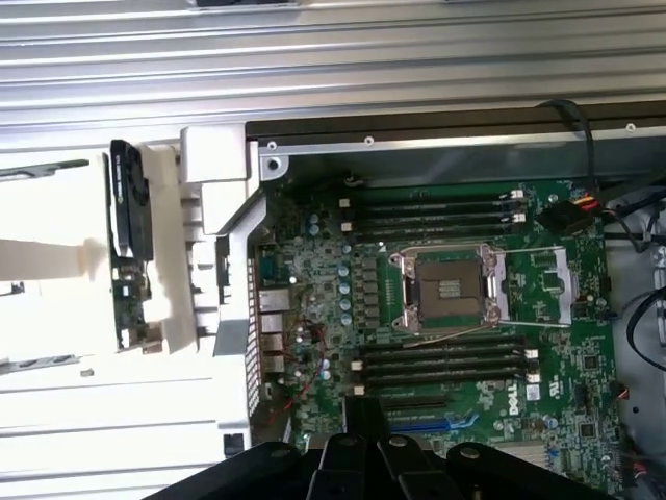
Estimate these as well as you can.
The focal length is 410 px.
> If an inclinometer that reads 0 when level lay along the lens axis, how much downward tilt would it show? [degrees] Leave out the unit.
87
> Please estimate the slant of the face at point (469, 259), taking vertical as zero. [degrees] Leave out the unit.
83
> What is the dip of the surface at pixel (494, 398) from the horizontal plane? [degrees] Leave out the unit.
1
